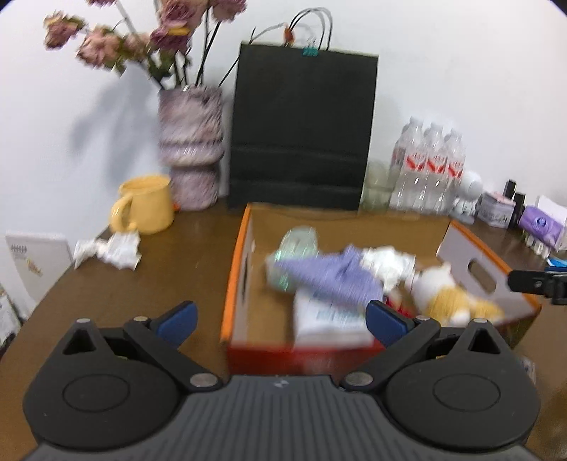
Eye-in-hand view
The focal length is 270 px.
<question>What is the distance between the camera and the crumpled tissue near (106, 248)?</question>
<answer>0.328 m</answer>
<question>Along the viewing direction, how far away is the yellow mug near (144, 206)?</question>
<answer>0.388 m</answer>
<question>Could you estimate how far pixel (149, 81) is from the camera?</question>
<answer>0.472 m</answer>
<question>Distance from the yellow mug near (144, 206) to the orange-edged cardboard box near (236, 270)?</question>
<answer>0.260 m</answer>
<question>Let me check the distance from the white packet near (326, 319) to the crumpled tissue near (106, 248).</question>
<answer>0.321 m</answer>
<question>Determine the distance from the black paper bag near (301, 131) to pixel (345, 297).</question>
<answer>0.329 m</answer>
<question>Taking depth into account, what's the distance between pixel (231, 165) and the white-and-yellow plush toy near (450, 294)?</question>
<answer>0.405 m</answer>
